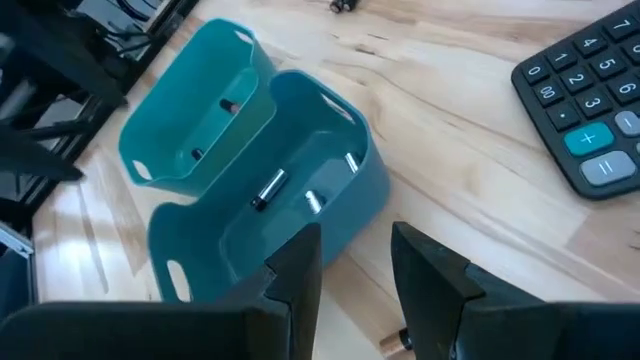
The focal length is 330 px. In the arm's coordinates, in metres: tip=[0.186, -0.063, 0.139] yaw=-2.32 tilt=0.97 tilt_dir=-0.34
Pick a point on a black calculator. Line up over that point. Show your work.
Black calculator: pixel (576, 81)
Going straight down, the gripper lands at: (448, 300)
Offset right in the image: about 0.110 m
Offset up in the image: about 0.126 m
Image right, in the arm's axes = (cos(yaw), sin(yaw)) = (cos(-2.32), sin(-2.32)) = (-0.681, -0.732)
Image up, in the arm's axes = (-sin(yaw), cos(yaw)) = (0.732, -0.681)
Move = offset right * image right + offset up * image up = 0.110 * (-0.681, -0.732) + 0.126 * (0.732, -0.681) = (0.017, -0.166) m
Target = tip + move = (0.186, -0.063) + (0.017, -0.166) = (0.203, -0.229) m
Length of the move = sqrt(0.017^2 + (-0.166)^2) = 0.167 m
Lined up before the move (within 0.02 m)? 0.167 >= 0.02, so no
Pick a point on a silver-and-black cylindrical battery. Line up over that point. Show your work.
Silver-and-black cylindrical battery: pixel (272, 188)
Going straight down, the gripper lands at: (448, 300)
Offset right in the image: about -0.149 m
Offset up in the image: about 0.119 m
Image right, in the arm's axes = (cos(yaw), sin(yaw)) = (cos(-2.32), sin(-2.32)) = (-0.681, -0.732)
Image up, in the arm's axes = (-sin(yaw), cos(yaw)) = (0.732, -0.681)
Move = offset right * image right + offset up * image up = -0.149 * (-0.681, -0.732) + 0.119 * (0.732, -0.681) = (0.189, 0.028) m
Target = tip + move = (0.186, -0.063) + (0.189, 0.028) = (0.375, -0.035) m
Length of the move = sqrt(0.189^2 + 0.028^2) = 0.191 m
Lined up before the move (within 0.02 m)? 0.191 >= 0.02, so no
